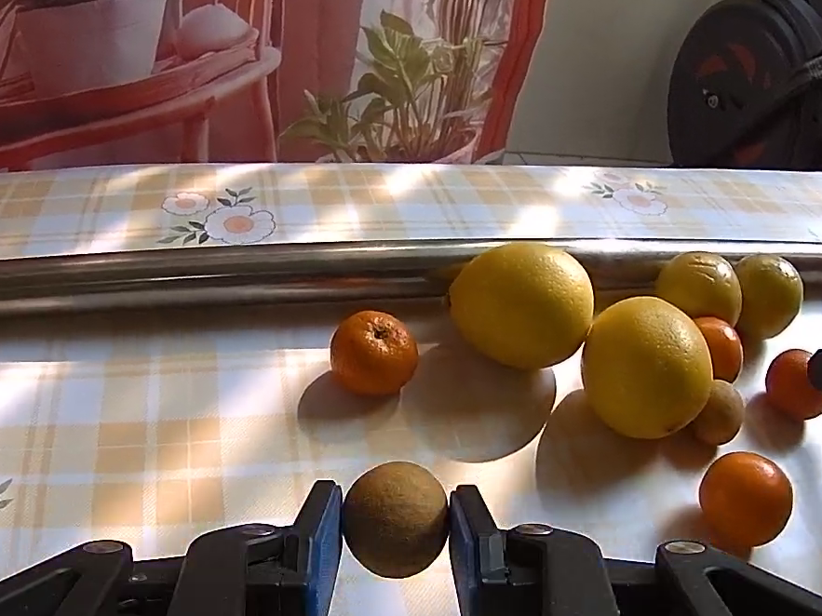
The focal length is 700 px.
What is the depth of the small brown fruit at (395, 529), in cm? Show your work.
True size: about 2.5 cm
Opposite edges: (395, 462), (395, 577)
Apparent size = 577 - 462 = 115 px
Depth = focal length * true size / apparent size = 700 * 2.5 / 115 = 15.2 cm
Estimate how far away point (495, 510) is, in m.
0.249
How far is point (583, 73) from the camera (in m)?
1.401
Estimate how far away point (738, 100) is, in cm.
115.0
